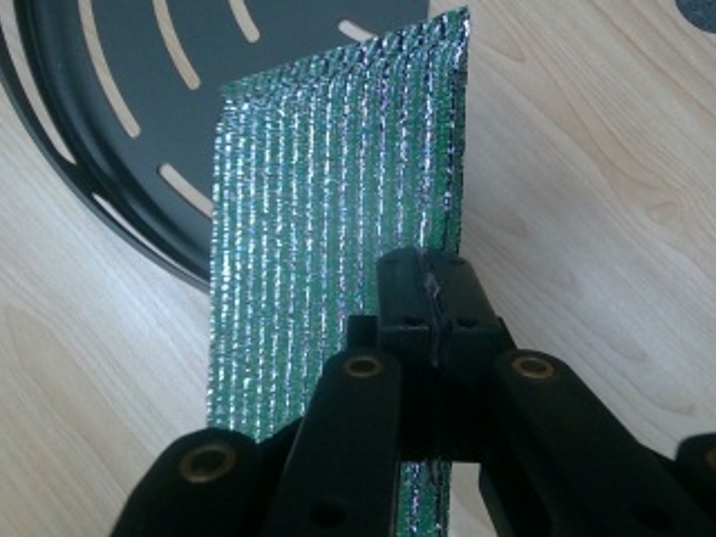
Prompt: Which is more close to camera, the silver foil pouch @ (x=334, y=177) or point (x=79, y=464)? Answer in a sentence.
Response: Of the silver foil pouch @ (x=334, y=177) and point (x=79, y=464), the one in front from the camera's view is the silver foil pouch @ (x=334, y=177).

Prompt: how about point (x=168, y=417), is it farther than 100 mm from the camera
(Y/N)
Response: Y

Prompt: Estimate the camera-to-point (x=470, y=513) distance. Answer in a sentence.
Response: Point (x=470, y=513) appears at a camera distance of 232 mm.

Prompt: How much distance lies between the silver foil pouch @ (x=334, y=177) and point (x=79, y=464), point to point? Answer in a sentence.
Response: Between the silver foil pouch @ (x=334, y=177) and point (x=79, y=464), the distance is 204 mm.

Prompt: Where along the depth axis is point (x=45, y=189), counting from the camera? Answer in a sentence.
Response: Looking through the camera, point (x=45, y=189) is about 257 mm away.

